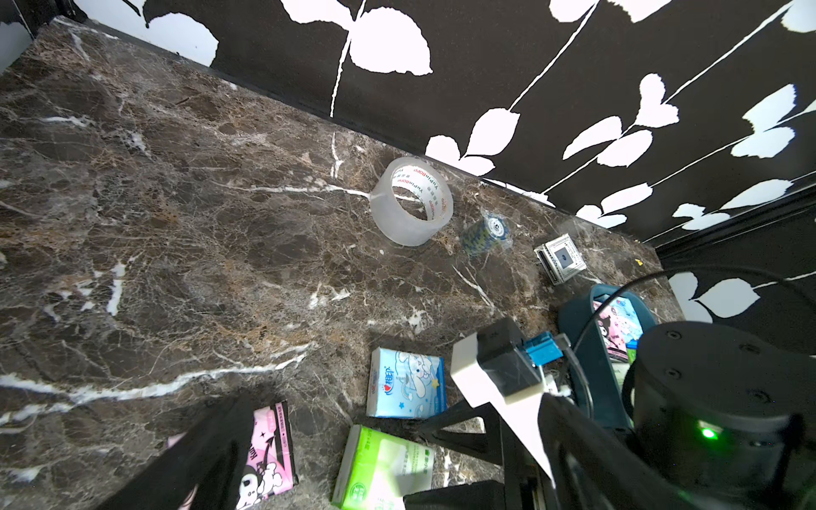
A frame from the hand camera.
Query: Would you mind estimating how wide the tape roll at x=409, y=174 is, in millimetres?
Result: Somewhere near 107 mm.
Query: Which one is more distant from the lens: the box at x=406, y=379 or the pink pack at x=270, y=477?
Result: The box is further.
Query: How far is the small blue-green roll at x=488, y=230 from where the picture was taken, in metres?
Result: It's 0.374 m away.
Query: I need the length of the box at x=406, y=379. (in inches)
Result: around 2.9 in
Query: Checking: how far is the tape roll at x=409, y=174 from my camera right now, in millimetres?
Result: 382 mm.
